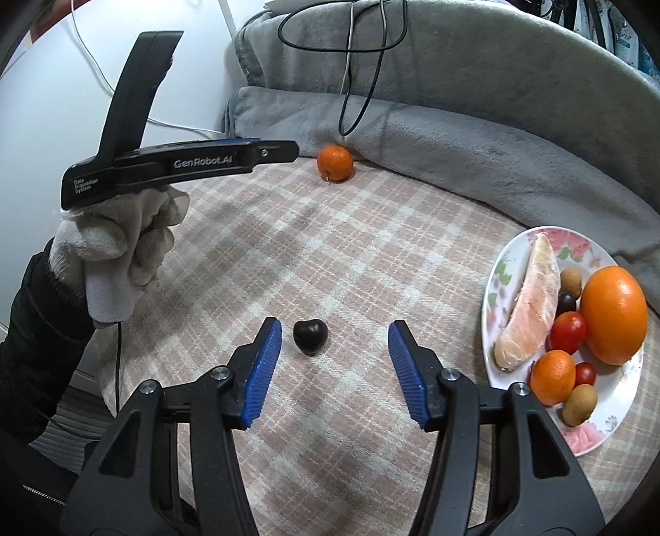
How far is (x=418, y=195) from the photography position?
244 mm

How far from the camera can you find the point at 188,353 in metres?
0.19

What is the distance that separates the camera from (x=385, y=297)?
0.19 meters

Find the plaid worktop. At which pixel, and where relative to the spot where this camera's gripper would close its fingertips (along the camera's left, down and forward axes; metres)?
(330,256), offset (0.003, -0.040, 0.091)

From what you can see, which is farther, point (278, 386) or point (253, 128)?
point (253, 128)

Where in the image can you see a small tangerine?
(552,376)

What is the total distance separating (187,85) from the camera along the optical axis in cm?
27.8

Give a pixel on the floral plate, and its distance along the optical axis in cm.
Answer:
(501,268), 14.7 cm

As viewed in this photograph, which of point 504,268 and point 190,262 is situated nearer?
point 504,268

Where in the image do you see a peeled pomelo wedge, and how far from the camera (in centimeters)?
(530, 303), 12.5 centimeters

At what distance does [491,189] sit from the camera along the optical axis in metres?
0.20

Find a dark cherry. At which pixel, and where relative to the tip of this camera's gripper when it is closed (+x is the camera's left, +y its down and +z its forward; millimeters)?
(310, 336), offset (15, 14, 34)

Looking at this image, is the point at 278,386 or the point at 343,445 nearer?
the point at 343,445

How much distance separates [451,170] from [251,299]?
224 millimetres

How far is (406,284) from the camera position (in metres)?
0.19

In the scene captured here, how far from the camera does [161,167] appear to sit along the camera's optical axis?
0.10 meters

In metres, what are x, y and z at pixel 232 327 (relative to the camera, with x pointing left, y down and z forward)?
(0.082, 0.056, 0.194)

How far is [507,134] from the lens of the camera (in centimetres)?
17.6

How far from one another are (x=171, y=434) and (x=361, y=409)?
12.3 cm

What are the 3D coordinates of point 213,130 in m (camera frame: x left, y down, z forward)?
(0.203, -0.221, 0.358)

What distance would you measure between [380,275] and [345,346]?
64 mm

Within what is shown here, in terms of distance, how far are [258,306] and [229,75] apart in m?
0.39
